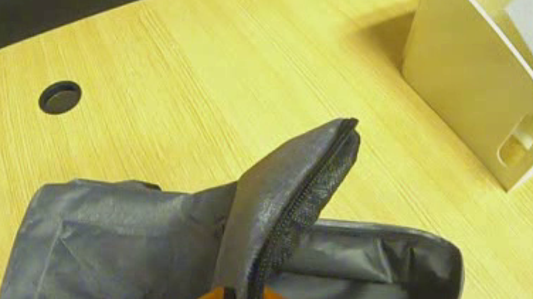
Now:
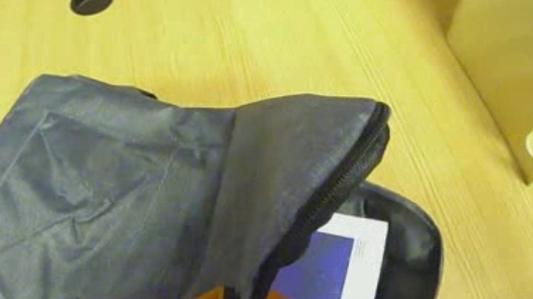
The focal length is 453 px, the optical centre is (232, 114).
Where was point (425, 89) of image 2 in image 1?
[396, 127]
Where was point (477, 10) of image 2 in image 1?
[425, 43]
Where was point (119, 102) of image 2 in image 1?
[130, 200]
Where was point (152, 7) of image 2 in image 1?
[121, 95]
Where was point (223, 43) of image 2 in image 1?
[202, 119]
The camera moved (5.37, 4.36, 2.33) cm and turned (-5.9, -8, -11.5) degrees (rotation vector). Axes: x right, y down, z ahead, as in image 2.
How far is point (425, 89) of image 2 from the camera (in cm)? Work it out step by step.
Match in image 1: (396, 127)
Lens distortion: too large to triangulate
Estimated depth ≈ 46.8 cm
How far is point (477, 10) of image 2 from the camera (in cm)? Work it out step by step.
Match in image 1: (425, 43)
Lens distortion: too large to triangulate
Estimated depth ≈ 42.8 cm
